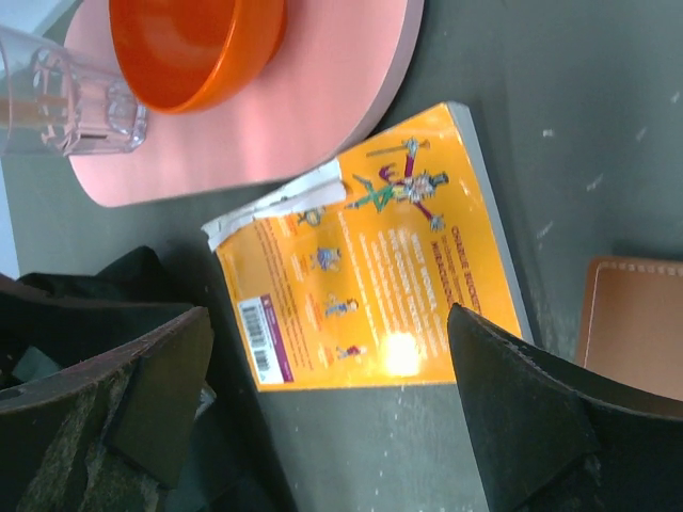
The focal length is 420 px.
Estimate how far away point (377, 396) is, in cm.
25.5
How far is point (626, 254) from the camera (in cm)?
16.7
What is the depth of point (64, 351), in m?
0.236
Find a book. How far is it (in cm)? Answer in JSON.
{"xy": [347, 266], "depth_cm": 23.7}
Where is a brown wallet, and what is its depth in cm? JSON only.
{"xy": [632, 319], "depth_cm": 15.8}
